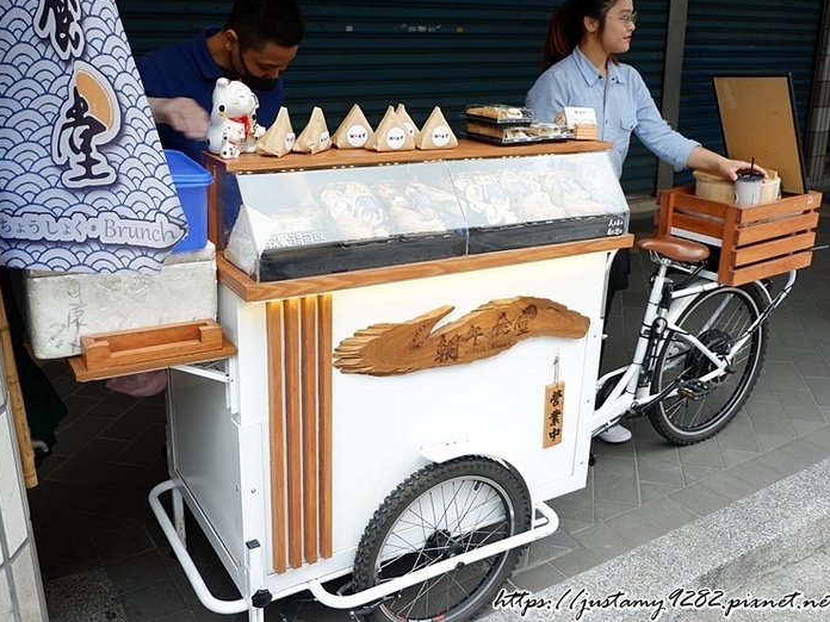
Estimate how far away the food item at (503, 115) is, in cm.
184.0
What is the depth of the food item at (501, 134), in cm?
175.2
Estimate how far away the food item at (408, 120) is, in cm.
170.0
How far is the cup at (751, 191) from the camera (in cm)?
246.0
